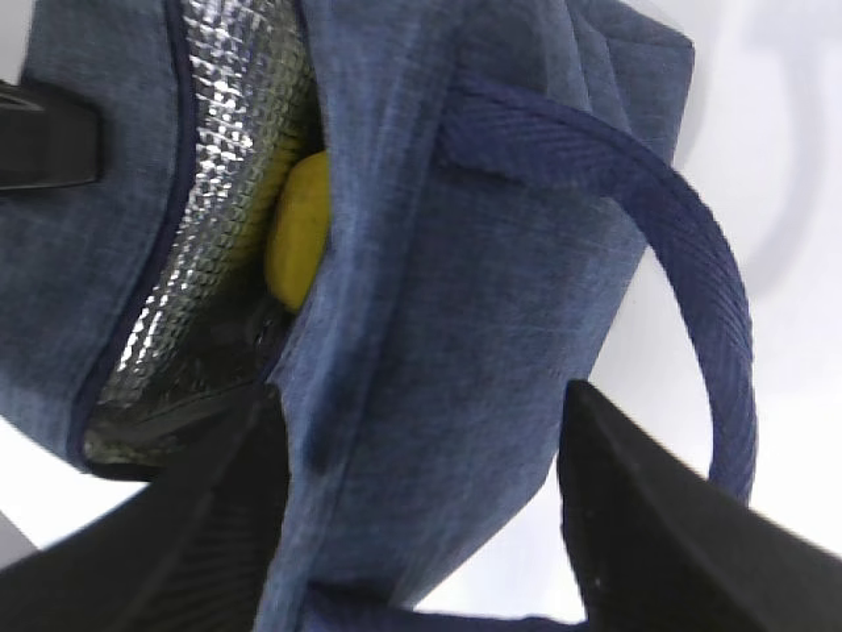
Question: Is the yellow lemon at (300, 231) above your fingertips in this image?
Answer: yes

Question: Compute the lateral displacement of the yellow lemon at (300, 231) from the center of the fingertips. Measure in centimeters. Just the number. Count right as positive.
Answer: -4.0

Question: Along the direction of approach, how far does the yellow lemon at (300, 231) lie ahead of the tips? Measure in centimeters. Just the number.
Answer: 12.2

